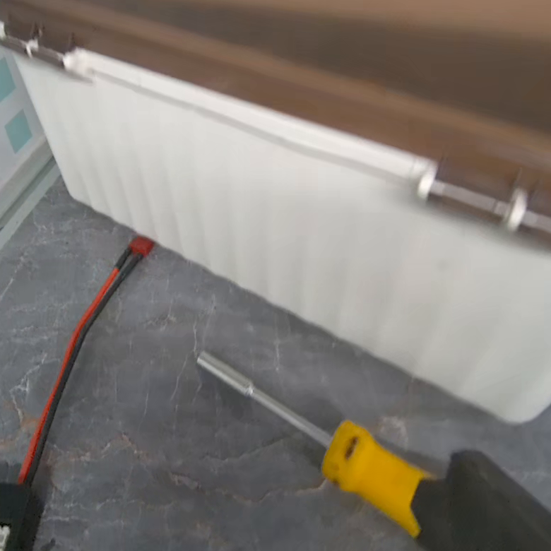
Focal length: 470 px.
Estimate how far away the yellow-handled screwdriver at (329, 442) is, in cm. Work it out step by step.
Physical span ~ 11.5 cm
Edges: (198, 355), (412, 498)
Span in the image = sqrt((412 - 198)**2 + (498 - 355)**2) = 257 px
Distance from the camera = focal length * physical span / span in the image = 470 * 11.5 / 257 = 21.0 cm
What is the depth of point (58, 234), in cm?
33.0
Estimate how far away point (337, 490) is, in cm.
21.3
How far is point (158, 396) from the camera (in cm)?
24.6
